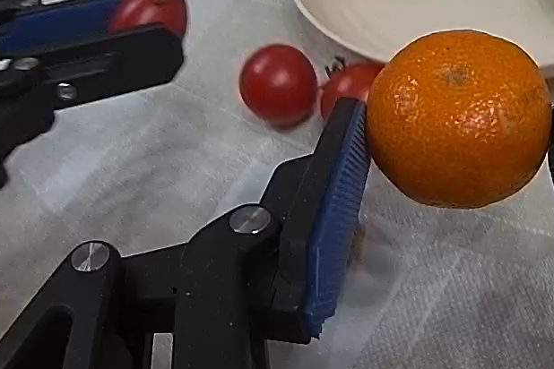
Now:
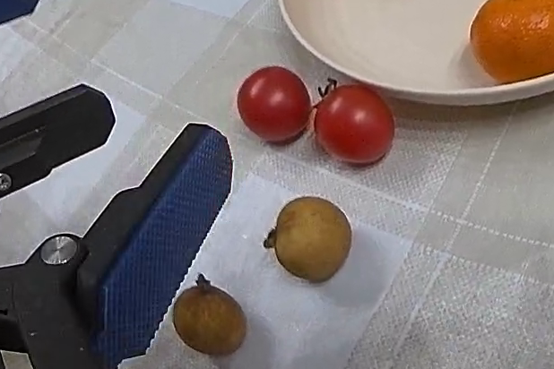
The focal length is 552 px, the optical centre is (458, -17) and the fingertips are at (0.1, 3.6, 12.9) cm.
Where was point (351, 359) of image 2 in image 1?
[358, 364]
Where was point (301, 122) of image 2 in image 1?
[307, 104]
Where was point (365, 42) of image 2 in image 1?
[375, 19]
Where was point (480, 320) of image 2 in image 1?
[499, 322]
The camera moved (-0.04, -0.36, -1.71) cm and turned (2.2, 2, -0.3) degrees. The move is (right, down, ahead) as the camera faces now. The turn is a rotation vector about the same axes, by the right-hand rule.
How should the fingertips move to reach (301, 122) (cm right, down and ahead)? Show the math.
Same point in image 1: (307, 104)
Lens distortion: too large to triangulate
Depth by eye: about 20.8 cm
Right of the camera: about -6.2 cm
Down from the camera: about 5.5 cm
Offset = (right, down, depth) - fingertips = (-6.2, 5.5, 20.8) - (0.1, 3.6, 12.9) = (-6.3, 1.9, 7.9) cm
Would the fingertips close on that exact spot? no
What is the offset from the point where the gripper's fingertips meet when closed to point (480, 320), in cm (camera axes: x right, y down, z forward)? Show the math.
Same point in image 1: (499, 322)
Lens distortion: large, but it mostly cancels out here
Without the rotation = (499, 322) rotated by (-2.2, -2, 0.3) degrees = (479, 351)
Shift in y = 351 - 320 = 31 px
Pixels from centre = 351 - (-17) = 368 px
Depth = (focal length * move down - pixels from centre * move ahead) / shift = (552 * (-0.36) - 368 * (-1.71)) / 31 = (-198.72 - (-629.28)) / 31 = 430.56 / 31 = 13.9 cm
Right of the camera: about 0.7 cm
Down from the camera: about 9.8 cm
Offset = (right, down, depth) - fingertips = (0.7, 9.8, 13.9) - (0.1, 3.6, 12.9) = (0.6, 6.2, 1.0) cm
Would the fingertips close on that exact spot? no
